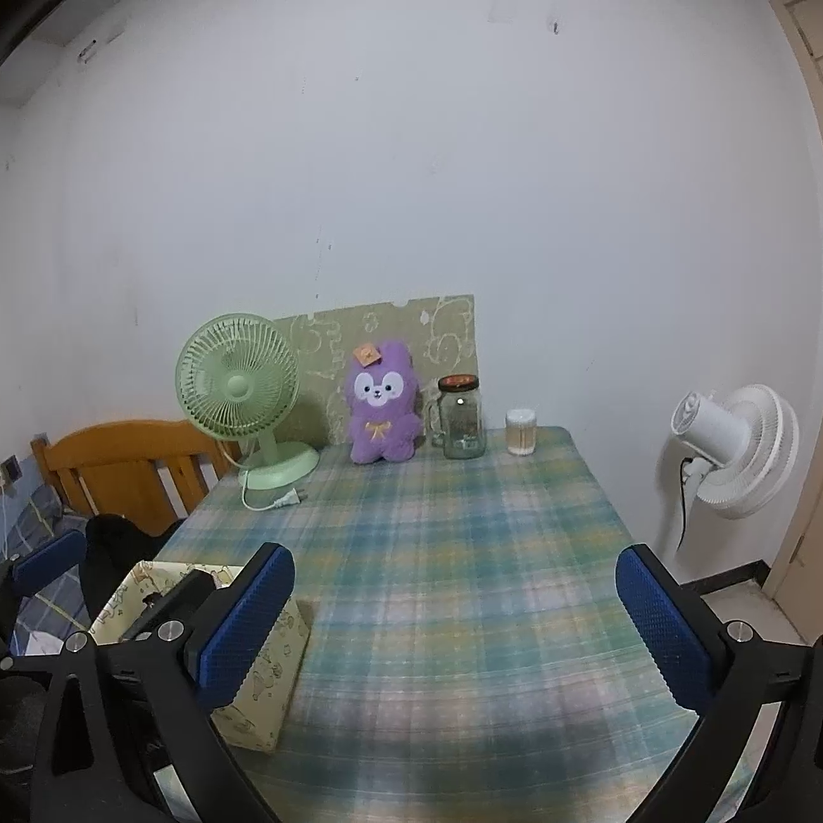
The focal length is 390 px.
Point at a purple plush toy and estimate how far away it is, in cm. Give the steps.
Location: (385, 427)
Edge pixels: (349, 405), (414, 398)
Size in pixels = √((414 - 349)² + (405 - 398)²) = 65 px
Actual size ≈ 12.2 cm
Depth = focal length · actual size / size in pixels = 390 · 12.2 / 65 = 73.2 cm
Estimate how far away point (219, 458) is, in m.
0.78
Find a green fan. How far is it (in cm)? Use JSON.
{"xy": [237, 367], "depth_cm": 53.8}
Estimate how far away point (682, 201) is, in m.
0.61
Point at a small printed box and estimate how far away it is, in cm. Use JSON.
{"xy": [251, 721], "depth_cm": 20.8}
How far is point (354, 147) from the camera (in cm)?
57.4
